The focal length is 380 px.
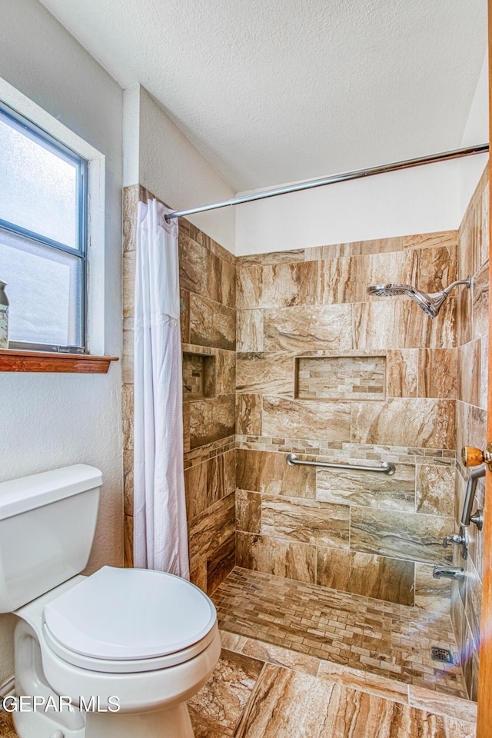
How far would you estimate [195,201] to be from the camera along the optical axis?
203 cm

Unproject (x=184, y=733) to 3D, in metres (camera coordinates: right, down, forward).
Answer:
(-0.18, 1.07, 1.10)

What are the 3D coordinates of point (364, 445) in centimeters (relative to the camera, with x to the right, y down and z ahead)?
(67, 43, 213)

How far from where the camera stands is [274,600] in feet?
6.73

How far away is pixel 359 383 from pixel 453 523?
87 cm

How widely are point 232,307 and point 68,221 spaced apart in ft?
3.59

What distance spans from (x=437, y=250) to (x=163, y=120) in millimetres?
1525

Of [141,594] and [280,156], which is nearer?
[141,594]

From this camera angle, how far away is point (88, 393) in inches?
57.9

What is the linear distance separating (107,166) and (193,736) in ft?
6.76

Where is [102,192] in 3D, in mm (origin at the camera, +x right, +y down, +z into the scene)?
(-591, -727, 1548)

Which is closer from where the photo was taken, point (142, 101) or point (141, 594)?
point (141, 594)

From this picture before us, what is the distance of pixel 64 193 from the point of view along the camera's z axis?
4.90 ft

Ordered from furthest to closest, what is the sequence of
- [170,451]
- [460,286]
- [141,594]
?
[460,286], [170,451], [141,594]

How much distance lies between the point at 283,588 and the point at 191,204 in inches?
87.3

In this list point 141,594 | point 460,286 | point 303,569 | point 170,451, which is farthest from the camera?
point 303,569

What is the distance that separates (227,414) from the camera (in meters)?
2.32

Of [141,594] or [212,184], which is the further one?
[212,184]

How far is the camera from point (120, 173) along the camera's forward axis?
5.33 feet

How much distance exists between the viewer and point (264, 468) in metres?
2.36

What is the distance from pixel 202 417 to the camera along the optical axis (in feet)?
6.64

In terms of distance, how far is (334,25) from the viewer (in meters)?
1.31

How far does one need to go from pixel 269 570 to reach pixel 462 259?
207 centimetres
